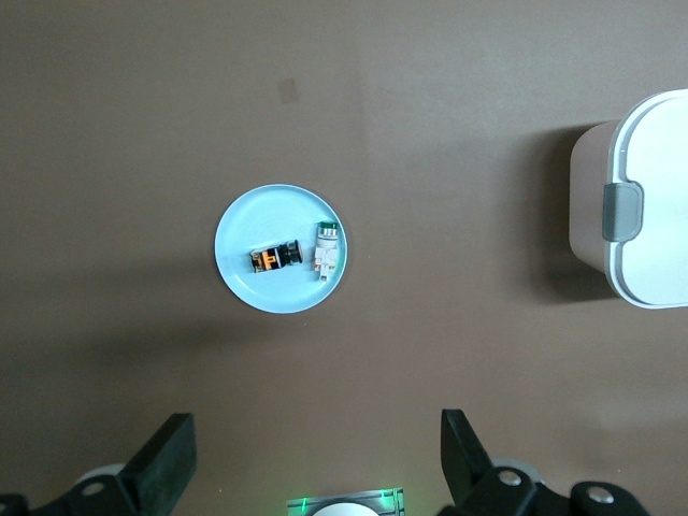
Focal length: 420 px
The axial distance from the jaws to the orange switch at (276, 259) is 41 centimeters.
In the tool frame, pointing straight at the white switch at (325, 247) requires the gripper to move up.
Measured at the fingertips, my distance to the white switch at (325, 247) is 41 centimeters.
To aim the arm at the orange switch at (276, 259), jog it 9 centimeters to the left and 3 centimeters up.
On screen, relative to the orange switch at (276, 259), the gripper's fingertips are lower.
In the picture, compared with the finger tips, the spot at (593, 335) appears higher.
